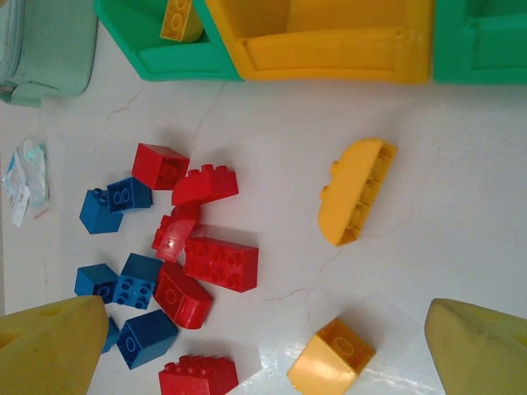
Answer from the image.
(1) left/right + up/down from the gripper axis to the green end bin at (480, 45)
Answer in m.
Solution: It's 0.087 m right and 0.069 m up in the gripper's frame.
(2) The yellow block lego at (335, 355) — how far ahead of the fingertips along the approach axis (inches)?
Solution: I'd say 2.1 in.
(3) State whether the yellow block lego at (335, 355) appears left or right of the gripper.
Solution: Looks like right.
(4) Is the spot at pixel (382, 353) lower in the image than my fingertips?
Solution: Yes.
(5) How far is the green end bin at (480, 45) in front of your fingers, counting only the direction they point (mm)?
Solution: 76 mm in the pointing direction.
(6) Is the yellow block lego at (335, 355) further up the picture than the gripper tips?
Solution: No.
